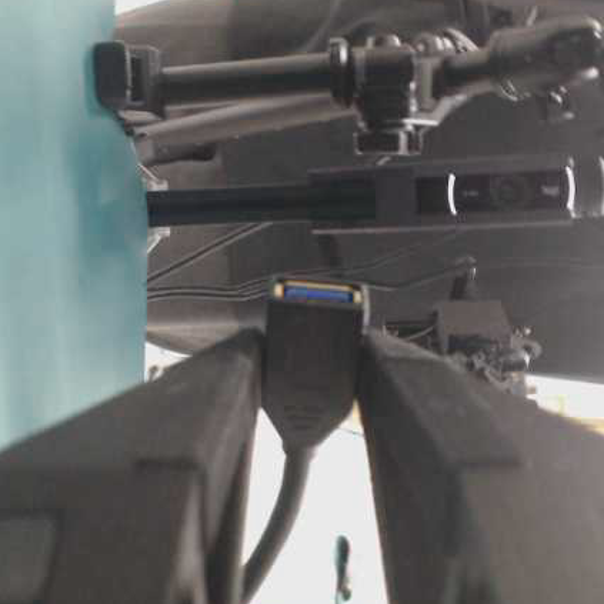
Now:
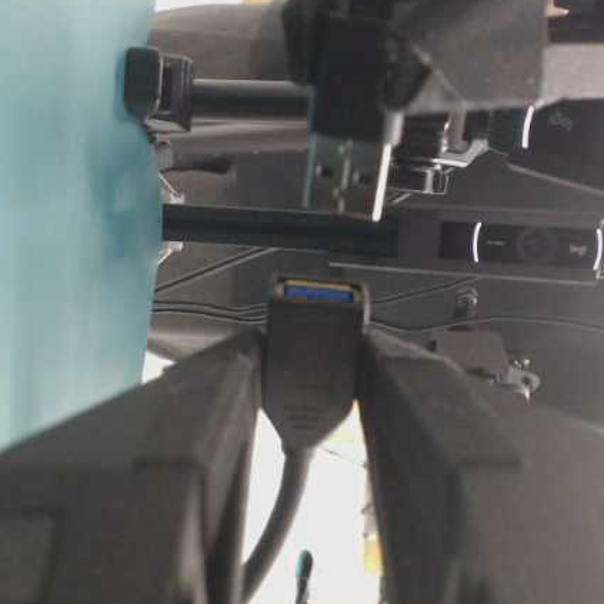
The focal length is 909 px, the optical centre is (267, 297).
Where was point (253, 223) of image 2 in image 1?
[235, 204]
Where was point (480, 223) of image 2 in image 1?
[453, 176]
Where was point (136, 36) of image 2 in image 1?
[101, 32]
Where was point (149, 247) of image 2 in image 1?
[136, 237]
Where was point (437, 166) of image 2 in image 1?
[409, 126]
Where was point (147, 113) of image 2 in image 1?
[121, 105]
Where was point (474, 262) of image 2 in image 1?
[452, 214]
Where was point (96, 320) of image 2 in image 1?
[90, 314]
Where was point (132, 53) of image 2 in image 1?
[98, 48]
